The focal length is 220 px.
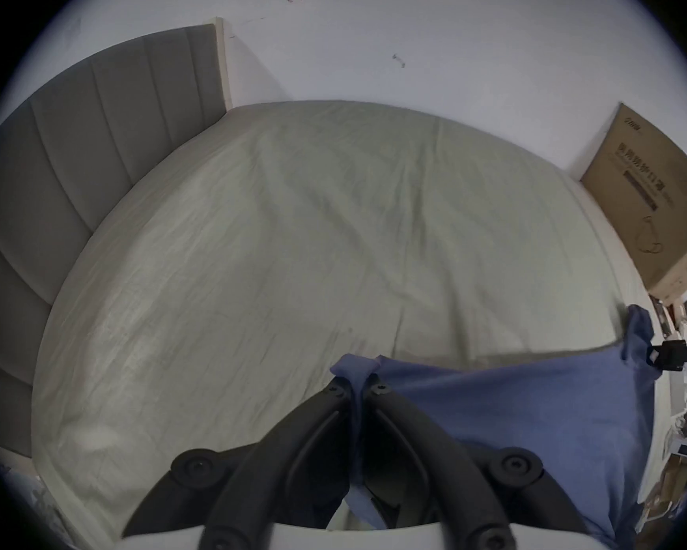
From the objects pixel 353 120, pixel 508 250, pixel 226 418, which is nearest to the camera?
pixel 226 418

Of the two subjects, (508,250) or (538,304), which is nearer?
(538,304)

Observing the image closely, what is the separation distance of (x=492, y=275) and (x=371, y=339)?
15.6cm

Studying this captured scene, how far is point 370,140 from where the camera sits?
0.386 meters

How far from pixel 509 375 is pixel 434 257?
13.6 centimetres

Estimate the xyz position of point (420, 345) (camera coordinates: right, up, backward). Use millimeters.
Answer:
(62, -57, -169)

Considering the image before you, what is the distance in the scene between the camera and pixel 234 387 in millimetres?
145

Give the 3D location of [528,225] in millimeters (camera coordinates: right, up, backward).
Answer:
(295, 84, -274)

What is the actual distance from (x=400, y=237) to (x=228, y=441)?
0.808 feet

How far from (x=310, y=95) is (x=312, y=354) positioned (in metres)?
0.818

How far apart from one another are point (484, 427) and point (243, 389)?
0.185 metres

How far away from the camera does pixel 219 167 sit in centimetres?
32.5

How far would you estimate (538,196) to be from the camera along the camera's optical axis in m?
0.343

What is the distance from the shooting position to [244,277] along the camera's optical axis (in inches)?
7.87

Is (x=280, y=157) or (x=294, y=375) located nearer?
(x=294, y=375)

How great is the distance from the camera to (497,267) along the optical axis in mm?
220

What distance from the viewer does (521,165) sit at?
43.1 centimetres

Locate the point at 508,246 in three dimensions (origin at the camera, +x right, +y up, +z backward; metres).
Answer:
(0.214, 0.039, -0.240)

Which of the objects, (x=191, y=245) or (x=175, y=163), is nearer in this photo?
(x=191, y=245)

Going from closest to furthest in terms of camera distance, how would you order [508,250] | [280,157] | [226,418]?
[226,418] → [508,250] → [280,157]

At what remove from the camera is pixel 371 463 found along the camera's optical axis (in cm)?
7.4

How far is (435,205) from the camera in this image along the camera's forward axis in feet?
0.894

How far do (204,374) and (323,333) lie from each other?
0.348 ft
